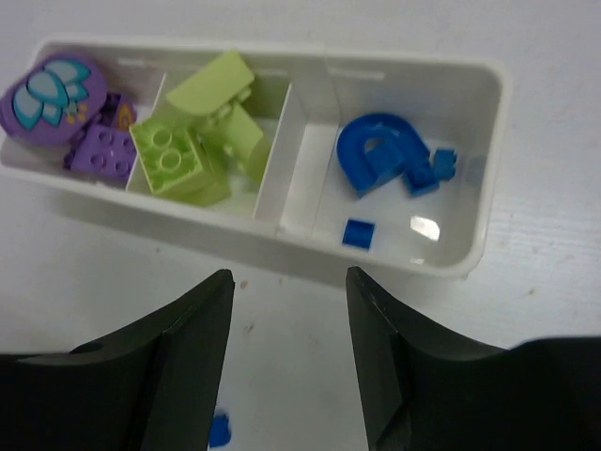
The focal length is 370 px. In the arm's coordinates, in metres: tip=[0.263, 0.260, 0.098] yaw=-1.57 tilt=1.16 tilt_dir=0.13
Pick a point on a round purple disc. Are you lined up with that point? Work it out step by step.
Round purple disc: at (52, 89)
Going straight down, the gripper lands at: (330, 293)
Error right in the picture ≈ -0.148 m
Error up in the picture ≈ 0.118 m
Picture right, in the arm's axes = (cos(yaw), sin(yaw)) = (cos(-1.57), sin(-1.57)) = (0.001, -1.000)
Picture up, in the arm's axes = (-sin(yaw), cos(yaw)) = (1.000, 0.001)
Move = error right × picture right + error up × picture up = -0.148 × (0.001, -1.000) + 0.118 × (1.000, 0.001) = (0.118, 0.148) m
New position = tip + move = (0.263, 0.260) + (0.118, 0.148) = (0.381, 0.408) m
Length of the move = √(0.118² + 0.148²) = 0.189 m
Lined up (within 0.02 m)? 0.189 ≥ 0.02, so no
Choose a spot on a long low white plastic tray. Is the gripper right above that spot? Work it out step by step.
Long low white plastic tray: at (413, 64)
Going straight down, the gripper lands at: (330, 293)
Error right in the picture ≈ 0.057 m
Error up in the picture ≈ 0.096 m
Picture right, in the arm's axes = (cos(yaw), sin(yaw)) = (cos(-1.57), sin(-1.57)) = (0.001, -1.000)
Picture up, in the arm's axes = (-sin(yaw), cos(yaw)) = (1.000, 0.001)
Move = error right × picture right + error up × picture up = 0.057 × (0.001, -1.000) + 0.096 × (1.000, 0.001) = (0.096, -0.057) m
New position = tip + move = (0.263, 0.260) + (0.096, -0.057) = (0.359, 0.203) m
Length of the move = √(0.096² + (-0.057)²) = 0.112 m
Lined up (within 0.02 m)? 0.112 ≥ 0.02, so no
